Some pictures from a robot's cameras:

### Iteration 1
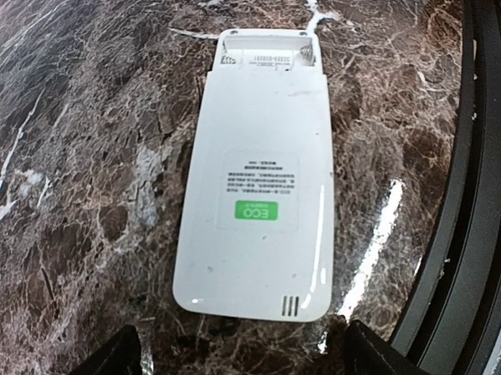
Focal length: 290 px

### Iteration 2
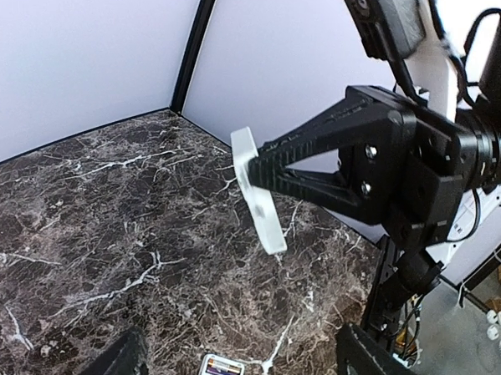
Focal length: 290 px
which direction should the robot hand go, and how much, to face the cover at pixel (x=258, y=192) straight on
8 mm right / 25 mm up
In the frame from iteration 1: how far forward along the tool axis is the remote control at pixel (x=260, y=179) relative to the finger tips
33 mm
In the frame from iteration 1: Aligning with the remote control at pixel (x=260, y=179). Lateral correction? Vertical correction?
6 mm right / 48 mm up
